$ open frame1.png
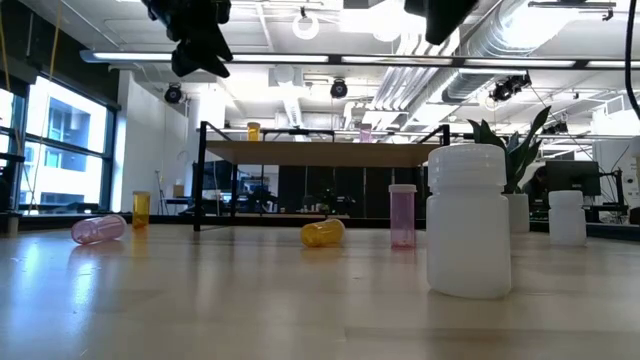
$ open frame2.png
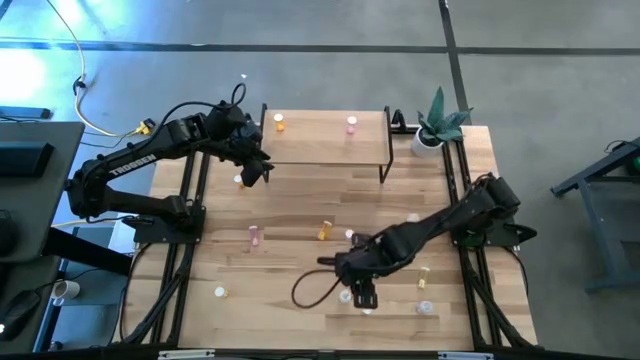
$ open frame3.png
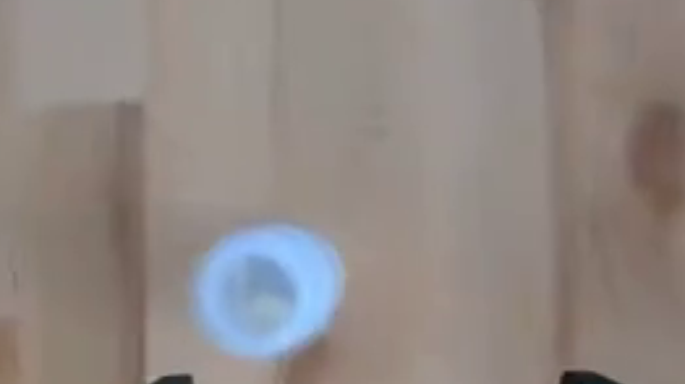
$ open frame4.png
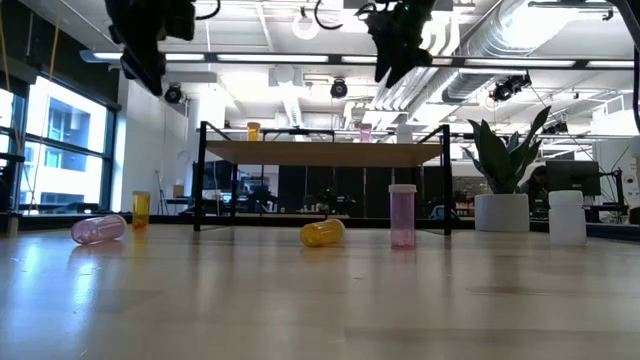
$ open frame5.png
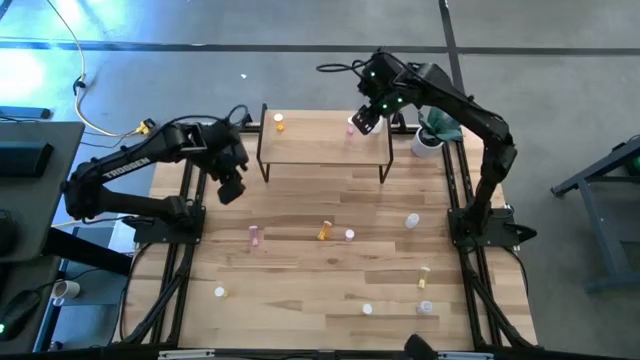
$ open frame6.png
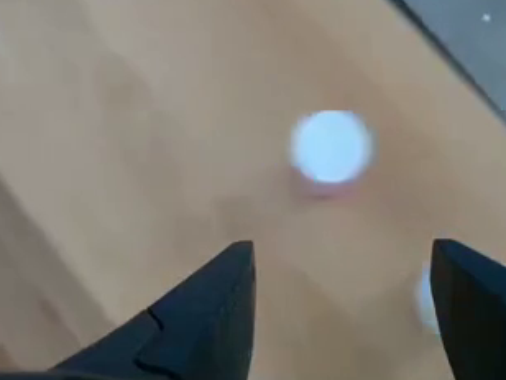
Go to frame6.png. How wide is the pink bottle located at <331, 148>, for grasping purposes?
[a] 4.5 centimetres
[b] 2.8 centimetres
[b] 2.8 centimetres
